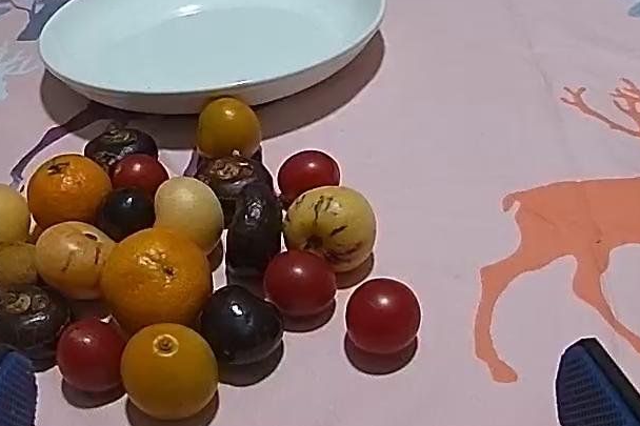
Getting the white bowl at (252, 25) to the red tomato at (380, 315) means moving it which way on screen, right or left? right
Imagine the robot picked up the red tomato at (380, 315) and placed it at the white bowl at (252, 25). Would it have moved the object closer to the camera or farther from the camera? farther
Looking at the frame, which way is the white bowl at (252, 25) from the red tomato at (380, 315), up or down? up
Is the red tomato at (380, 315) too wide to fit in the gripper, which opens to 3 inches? nope
